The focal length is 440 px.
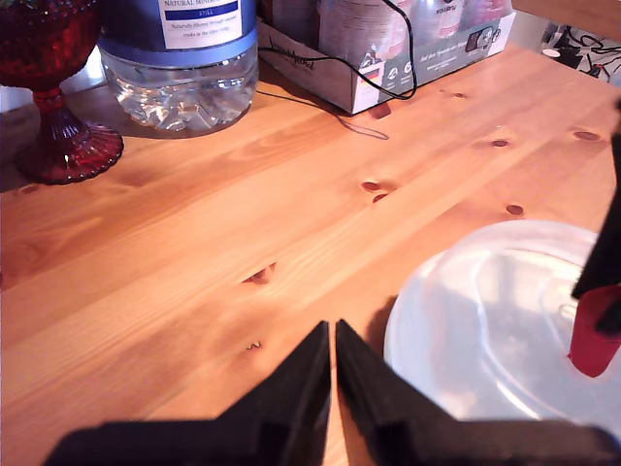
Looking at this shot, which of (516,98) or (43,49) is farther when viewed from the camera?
(516,98)

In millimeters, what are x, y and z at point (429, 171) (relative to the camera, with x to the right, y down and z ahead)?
(107, -70, 434)

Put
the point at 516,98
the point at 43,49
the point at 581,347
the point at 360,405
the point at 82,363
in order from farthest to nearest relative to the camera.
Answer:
the point at 516,98 > the point at 43,49 > the point at 82,363 > the point at 581,347 > the point at 360,405

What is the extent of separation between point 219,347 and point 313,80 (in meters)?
0.342

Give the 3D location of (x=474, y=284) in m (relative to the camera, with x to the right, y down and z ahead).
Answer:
(0.112, 0.032, 0.320)

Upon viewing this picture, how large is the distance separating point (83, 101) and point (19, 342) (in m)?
0.298

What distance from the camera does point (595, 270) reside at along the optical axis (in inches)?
8.64

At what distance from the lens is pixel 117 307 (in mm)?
302

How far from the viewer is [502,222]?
359mm

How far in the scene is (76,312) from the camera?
11.69 inches

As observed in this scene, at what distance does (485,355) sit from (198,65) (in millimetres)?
336

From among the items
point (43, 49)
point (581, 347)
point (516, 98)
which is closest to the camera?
point (581, 347)

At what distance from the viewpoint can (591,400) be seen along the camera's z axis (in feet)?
0.888

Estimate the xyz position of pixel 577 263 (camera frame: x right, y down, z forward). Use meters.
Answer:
(0.191, 0.016, 0.330)

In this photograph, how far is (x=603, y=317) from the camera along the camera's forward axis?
213mm

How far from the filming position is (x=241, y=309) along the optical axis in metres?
0.308

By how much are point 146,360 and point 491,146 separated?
1.291ft

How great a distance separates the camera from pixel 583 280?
0.735ft

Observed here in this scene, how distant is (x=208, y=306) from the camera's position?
30.8 cm

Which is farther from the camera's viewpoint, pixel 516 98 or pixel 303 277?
pixel 516 98

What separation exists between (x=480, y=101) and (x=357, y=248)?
0.991 ft

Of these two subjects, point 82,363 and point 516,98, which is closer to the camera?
point 82,363

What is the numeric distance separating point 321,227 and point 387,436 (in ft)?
1.002
